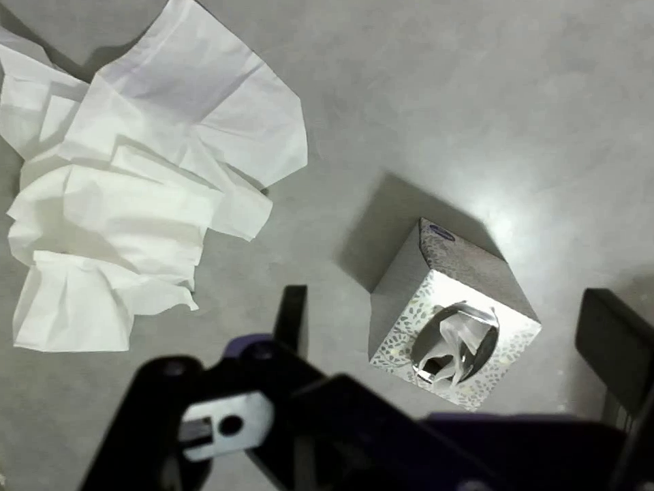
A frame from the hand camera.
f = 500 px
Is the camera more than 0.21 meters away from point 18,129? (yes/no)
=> Yes.
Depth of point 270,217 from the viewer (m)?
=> Approx. 0.553 meters.
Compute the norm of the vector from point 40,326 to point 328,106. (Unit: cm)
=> Approx. 34.7 centimeters.
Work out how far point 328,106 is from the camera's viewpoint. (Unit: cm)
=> Approx. 49.8 centimeters.
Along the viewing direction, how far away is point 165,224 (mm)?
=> Approx. 525 millimeters.
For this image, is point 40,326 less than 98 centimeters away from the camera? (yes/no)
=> Yes.
